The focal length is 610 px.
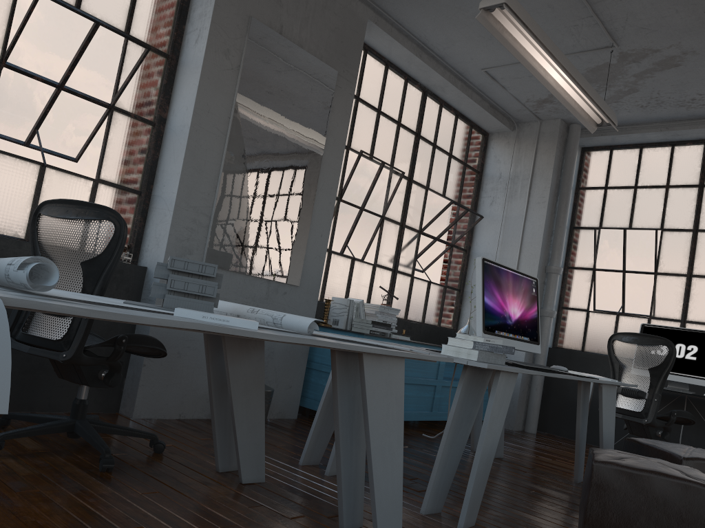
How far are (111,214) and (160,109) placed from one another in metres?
1.56

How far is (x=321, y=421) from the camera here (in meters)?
3.24

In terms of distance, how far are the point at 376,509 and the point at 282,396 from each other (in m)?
2.42

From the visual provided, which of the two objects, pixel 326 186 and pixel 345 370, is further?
pixel 326 186

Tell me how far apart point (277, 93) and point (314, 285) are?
1.41m

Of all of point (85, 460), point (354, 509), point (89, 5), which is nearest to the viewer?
point (354, 509)

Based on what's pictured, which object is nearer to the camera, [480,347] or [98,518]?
[98,518]

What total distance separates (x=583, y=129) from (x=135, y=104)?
15.6 ft

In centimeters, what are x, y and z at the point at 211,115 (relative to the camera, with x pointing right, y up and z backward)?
(-88, 104, -381)

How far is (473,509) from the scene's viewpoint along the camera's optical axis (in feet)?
8.53

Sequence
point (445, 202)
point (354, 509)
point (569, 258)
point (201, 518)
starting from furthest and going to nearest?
point (445, 202)
point (569, 258)
point (354, 509)
point (201, 518)

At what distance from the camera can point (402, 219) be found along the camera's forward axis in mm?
5873

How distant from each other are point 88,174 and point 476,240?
29559mm

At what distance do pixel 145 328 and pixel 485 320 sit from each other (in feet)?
6.53

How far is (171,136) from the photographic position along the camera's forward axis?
383 cm

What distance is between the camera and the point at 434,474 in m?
2.70

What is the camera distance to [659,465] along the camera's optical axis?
2.45 metres

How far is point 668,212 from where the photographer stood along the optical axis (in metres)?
6.16

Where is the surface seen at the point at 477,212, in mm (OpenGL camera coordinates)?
(1399, 772, -6832)

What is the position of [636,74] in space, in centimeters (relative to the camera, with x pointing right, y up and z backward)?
(240, 175, -516)

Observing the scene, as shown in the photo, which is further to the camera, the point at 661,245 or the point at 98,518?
the point at 661,245

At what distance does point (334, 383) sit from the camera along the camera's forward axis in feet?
7.00

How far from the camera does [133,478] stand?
2.45m
